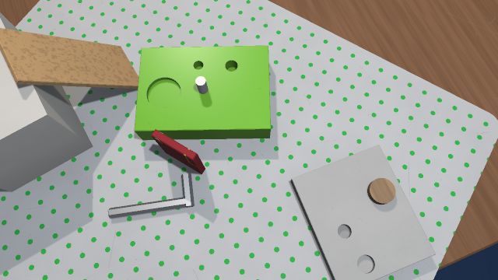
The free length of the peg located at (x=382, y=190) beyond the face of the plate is 0.7 centimeters.
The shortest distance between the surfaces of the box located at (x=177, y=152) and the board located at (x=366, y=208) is 8.1 centimeters.
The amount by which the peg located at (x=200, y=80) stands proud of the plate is 1.8 centimeters.
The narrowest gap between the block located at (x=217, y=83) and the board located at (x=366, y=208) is 4.6 centimeters.
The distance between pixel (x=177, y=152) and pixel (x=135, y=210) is 7.0 centimeters.
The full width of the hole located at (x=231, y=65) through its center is 1.2 centimeters.
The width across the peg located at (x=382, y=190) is 2.2 centimeters.
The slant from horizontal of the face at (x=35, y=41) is 51°.
